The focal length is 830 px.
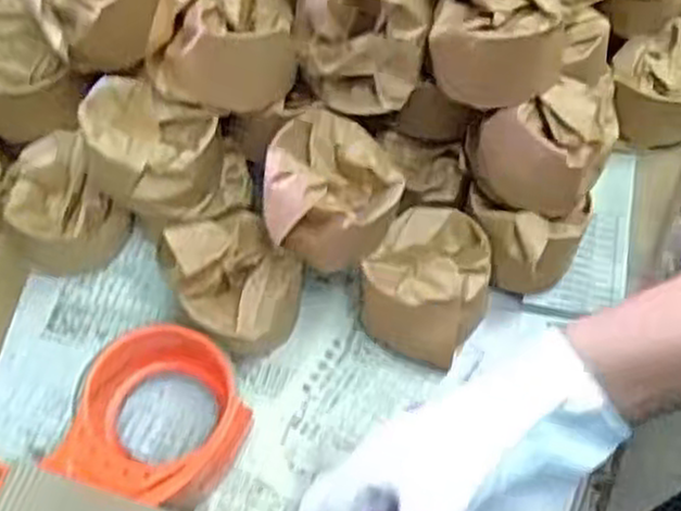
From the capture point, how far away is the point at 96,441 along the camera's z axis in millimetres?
439

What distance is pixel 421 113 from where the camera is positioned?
0.53 meters

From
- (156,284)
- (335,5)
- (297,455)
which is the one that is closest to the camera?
(335,5)

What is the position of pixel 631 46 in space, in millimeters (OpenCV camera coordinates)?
(204, -147, 575)

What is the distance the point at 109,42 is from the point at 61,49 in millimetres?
48

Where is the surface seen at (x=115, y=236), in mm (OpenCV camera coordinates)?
(-145, -12, 540)

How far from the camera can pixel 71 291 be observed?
538mm

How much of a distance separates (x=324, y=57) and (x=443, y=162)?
0.12 metres

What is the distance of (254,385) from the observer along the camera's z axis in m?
0.51

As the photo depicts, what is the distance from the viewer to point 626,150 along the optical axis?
23.18 inches

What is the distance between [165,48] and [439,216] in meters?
0.19

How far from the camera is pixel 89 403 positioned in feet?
1.48

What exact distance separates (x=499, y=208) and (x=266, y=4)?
0.18 metres

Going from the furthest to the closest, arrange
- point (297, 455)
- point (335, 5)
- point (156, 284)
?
point (156, 284) > point (297, 455) > point (335, 5)

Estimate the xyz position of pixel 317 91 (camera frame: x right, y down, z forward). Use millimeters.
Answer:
(-13, -96, 487)

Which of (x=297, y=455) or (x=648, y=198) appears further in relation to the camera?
(x=648, y=198)

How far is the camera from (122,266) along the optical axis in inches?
21.60

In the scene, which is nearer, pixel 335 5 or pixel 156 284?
pixel 335 5

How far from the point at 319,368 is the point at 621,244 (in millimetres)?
216

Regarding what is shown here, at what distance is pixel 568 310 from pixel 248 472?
224 mm

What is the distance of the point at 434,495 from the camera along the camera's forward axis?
0.35 m

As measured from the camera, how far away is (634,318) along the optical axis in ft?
1.19

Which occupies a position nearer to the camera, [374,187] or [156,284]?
[374,187]
